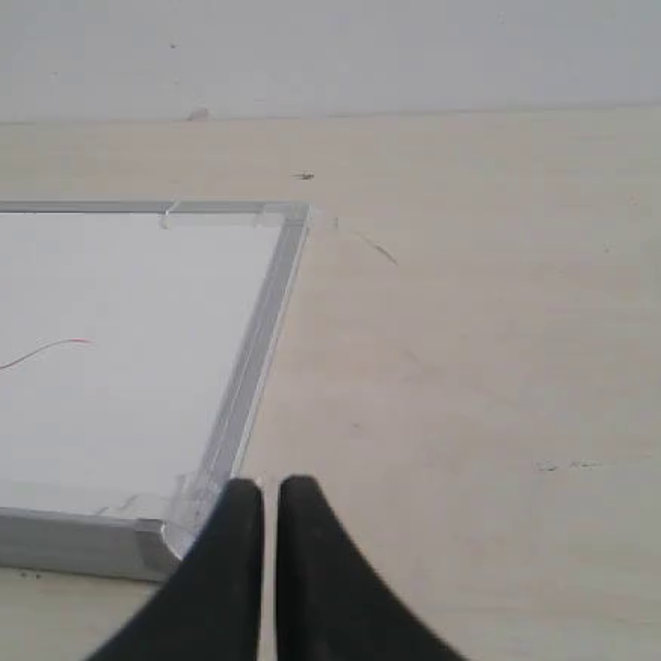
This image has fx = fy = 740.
Prompt: Give the distance from the end effector fingertips to the whiteboard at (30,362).
(a) 33.2 centimetres (b) 17.2 centimetres
Response: (a) 33.2 centimetres

